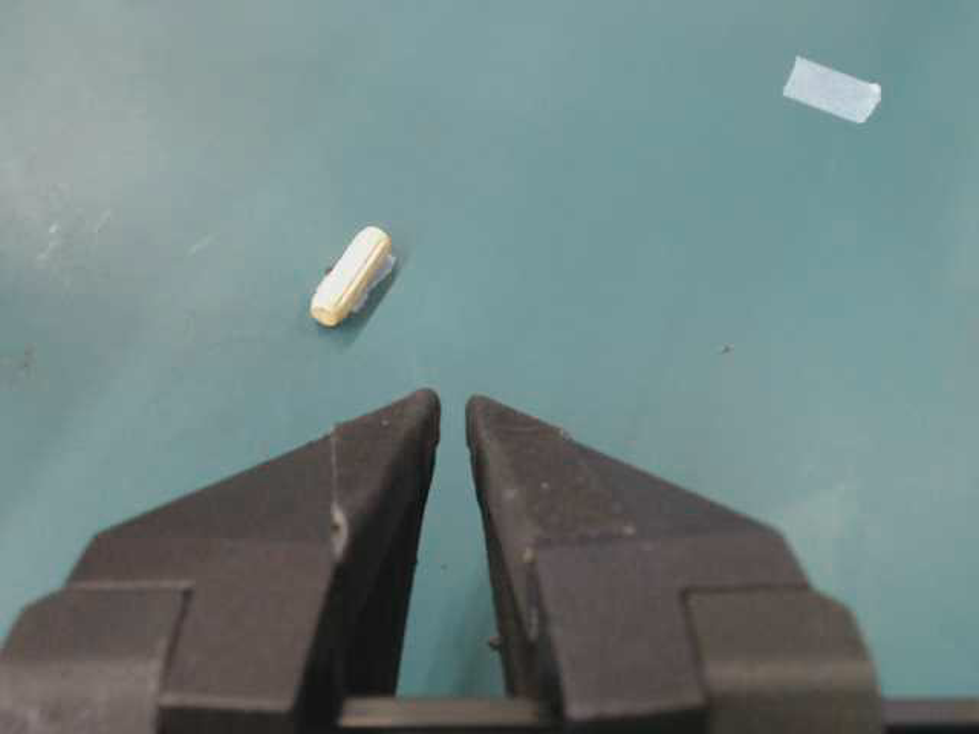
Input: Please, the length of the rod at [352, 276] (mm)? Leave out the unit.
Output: 24
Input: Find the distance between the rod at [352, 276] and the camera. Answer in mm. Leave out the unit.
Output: 200
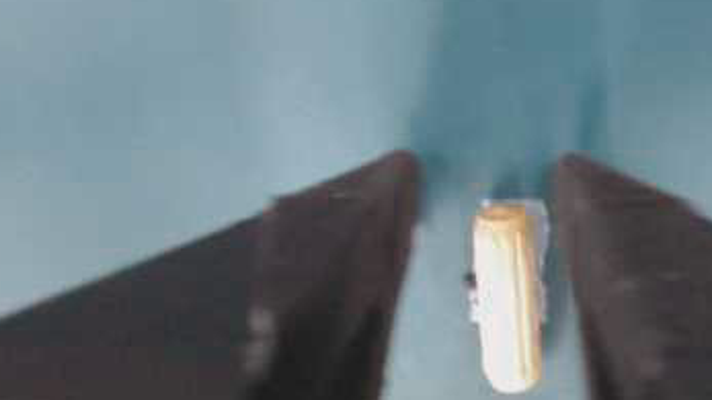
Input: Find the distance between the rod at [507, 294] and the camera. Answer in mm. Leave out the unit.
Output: 142
